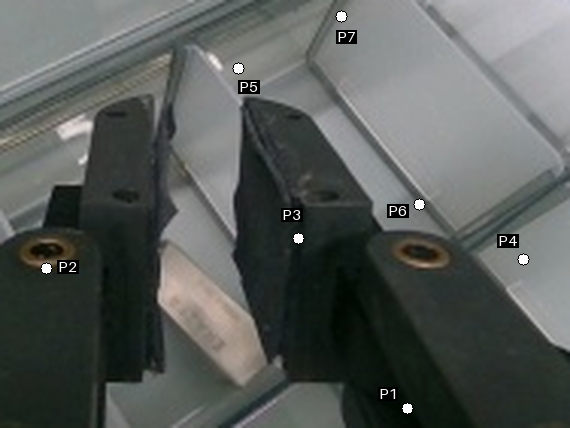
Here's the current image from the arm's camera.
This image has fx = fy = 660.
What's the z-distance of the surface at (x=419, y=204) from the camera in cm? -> 17.6
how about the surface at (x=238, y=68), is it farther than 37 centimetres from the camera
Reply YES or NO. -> NO
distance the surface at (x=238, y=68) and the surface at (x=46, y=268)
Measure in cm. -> 11.5
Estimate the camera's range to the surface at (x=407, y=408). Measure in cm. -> 7.0
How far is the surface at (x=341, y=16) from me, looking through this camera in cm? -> 16.2
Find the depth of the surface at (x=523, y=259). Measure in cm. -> 16.1
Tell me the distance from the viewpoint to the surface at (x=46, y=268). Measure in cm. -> 6.7
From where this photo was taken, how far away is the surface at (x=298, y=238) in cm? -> 7.9
